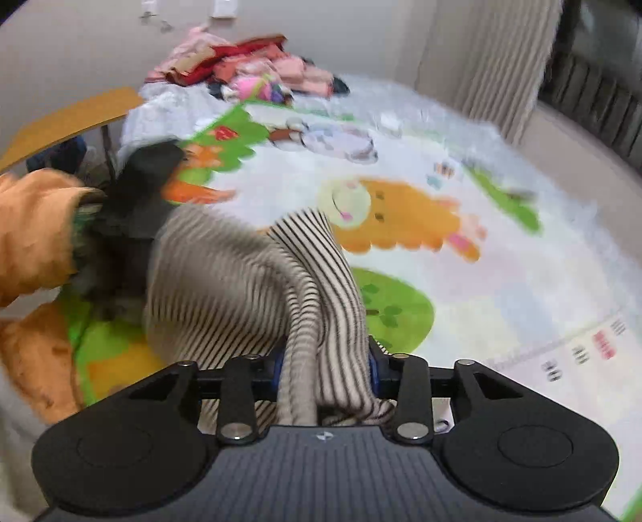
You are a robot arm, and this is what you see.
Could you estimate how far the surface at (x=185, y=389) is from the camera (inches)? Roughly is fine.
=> The depth is 3 inches.
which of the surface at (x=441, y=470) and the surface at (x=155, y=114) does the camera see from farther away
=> The surface at (x=155, y=114) is the more distant one.
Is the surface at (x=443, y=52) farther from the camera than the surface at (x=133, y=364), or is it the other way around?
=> The surface at (x=443, y=52) is deeper.
